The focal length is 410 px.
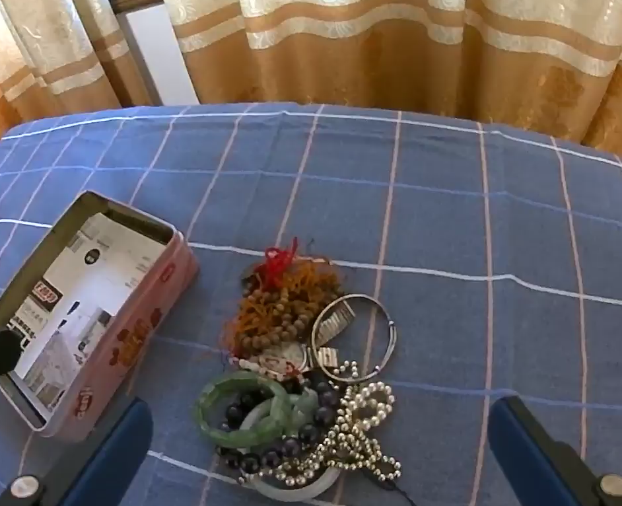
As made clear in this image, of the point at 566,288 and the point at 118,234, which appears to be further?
the point at 118,234

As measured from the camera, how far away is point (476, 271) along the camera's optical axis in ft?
0.997

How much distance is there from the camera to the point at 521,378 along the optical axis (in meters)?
0.251

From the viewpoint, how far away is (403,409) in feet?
0.832

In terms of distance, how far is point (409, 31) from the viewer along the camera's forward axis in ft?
2.241

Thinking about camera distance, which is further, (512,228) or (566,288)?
(512,228)

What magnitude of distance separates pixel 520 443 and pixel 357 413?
0.170 meters

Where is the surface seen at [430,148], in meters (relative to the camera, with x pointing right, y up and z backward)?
(0.120, 0.106, -0.386)

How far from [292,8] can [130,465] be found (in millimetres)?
739

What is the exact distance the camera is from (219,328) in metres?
0.308

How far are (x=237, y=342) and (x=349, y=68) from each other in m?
0.609

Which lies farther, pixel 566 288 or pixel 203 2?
pixel 203 2

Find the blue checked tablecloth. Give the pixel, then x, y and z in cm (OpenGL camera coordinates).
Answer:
[560,244], at (22.0, 1.2, -30.9)

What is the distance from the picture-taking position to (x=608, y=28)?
450 millimetres

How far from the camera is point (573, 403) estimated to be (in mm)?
234

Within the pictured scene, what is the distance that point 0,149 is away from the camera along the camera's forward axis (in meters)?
0.556

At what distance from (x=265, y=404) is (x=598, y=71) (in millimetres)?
718

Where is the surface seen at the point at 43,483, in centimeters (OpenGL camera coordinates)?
(-5.6, -4.6, -6.0)
